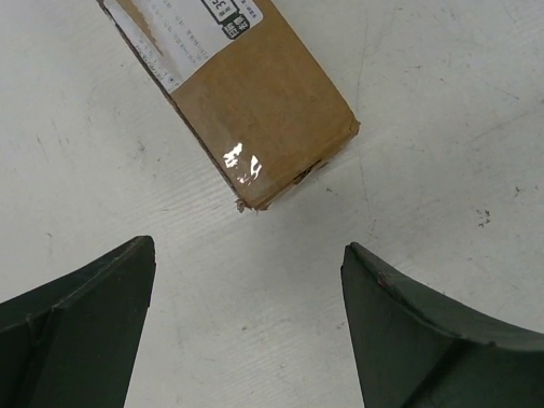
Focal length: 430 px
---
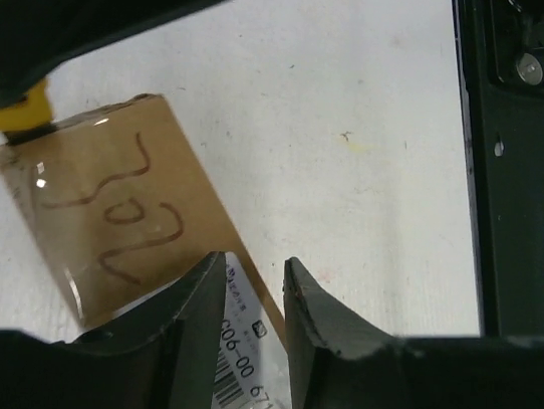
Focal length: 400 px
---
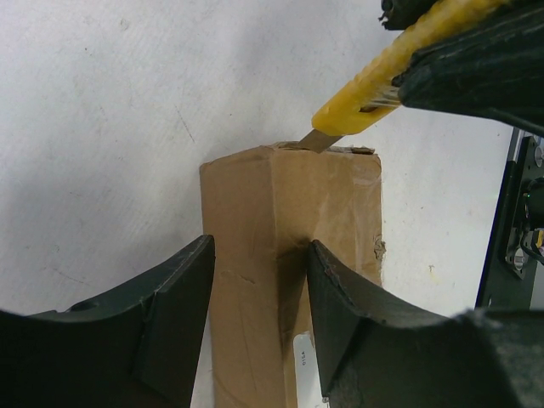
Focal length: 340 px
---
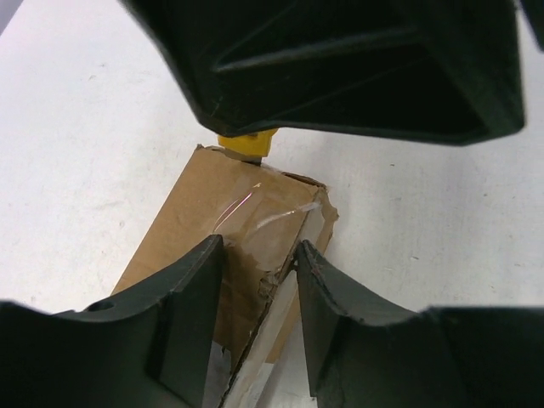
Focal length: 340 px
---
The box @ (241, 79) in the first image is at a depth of 0.21 m.
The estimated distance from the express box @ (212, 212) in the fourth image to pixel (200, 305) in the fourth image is 0.06 m.
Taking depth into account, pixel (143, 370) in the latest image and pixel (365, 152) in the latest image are 0.20 m apart.
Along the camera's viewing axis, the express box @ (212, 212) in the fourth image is 0.16 m out.
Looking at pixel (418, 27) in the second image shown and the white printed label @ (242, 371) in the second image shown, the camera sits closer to the white printed label @ (242, 371) in the second image shown.
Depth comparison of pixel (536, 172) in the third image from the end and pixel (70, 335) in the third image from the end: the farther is pixel (536, 172) in the third image from the end.
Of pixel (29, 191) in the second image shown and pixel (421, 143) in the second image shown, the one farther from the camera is pixel (421, 143) in the second image shown.
